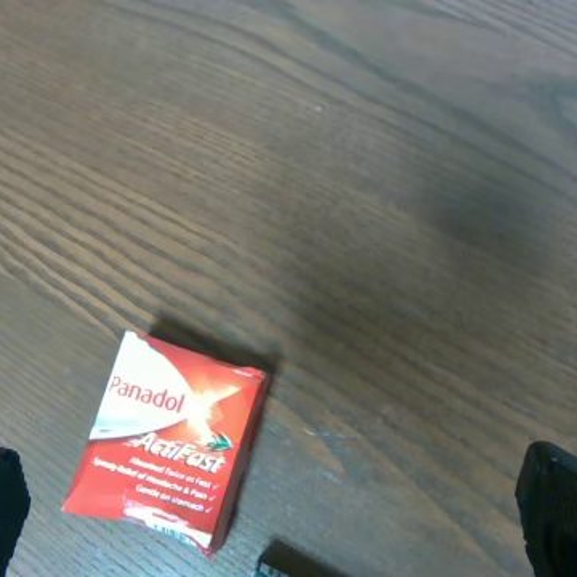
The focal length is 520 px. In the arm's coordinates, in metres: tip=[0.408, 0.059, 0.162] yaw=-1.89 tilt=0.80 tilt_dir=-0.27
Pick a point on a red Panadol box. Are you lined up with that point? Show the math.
Red Panadol box: pixel (156, 480)
Spot straight below the gripper: (273, 475)
Offset right in the picture ≈ -0.051 m
Offset up in the picture ≈ -0.003 m
Picture right, in the arm's axes = (cos(yaw), sin(yaw)) = (cos(-1.89), sin(-1.89)) = (-0.314, -0.949)
Picture up, in the arm's axes = (-sin(yaw), cos(yaw)) = (0.949, -0.314)
Move = offset right × picture right + offset up × picture up = -0.051 × (-0.314, -0.949) + (-0.003) × (0.949, -0.314) = (0.013, 0.049) m
Goal = tip + move = (0.408, 0.059) + (0.013, 0.049) = (0.421, 0.108) m
Length of the move = √(0.013² + 0.049²) = 0.051 m
Lined up (within 0.02 m)? 0.051 ≥ 0.02, so no
